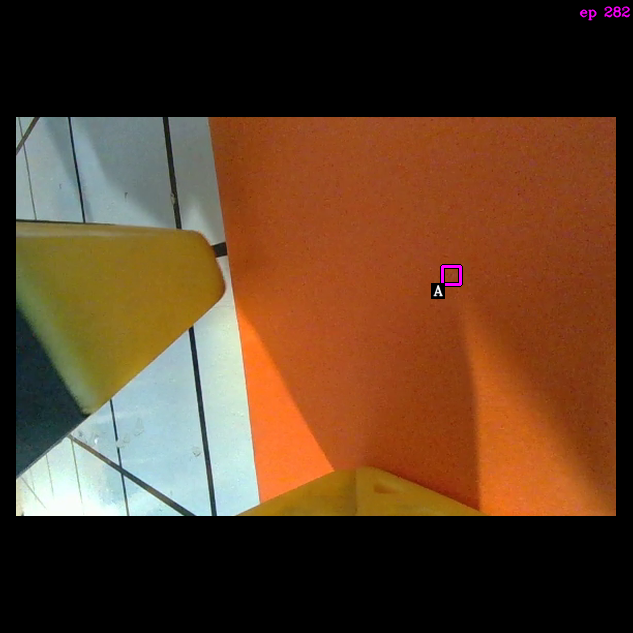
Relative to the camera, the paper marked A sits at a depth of 73 mm.
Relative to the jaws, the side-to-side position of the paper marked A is 17 mm right.
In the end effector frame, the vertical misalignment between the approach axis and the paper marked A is 50 mm up.
